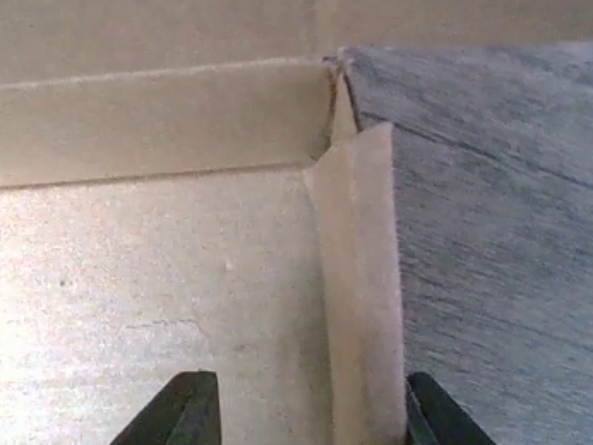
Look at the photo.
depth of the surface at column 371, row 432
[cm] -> 9.4 centimetres.
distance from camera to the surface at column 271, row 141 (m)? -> 0.130 metres.
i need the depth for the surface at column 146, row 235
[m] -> 0.131 metres.
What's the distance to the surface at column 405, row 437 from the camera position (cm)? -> 9.2 centimetres.
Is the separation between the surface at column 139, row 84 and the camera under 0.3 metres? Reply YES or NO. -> YES.
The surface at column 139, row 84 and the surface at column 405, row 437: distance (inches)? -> 3.1 inches.
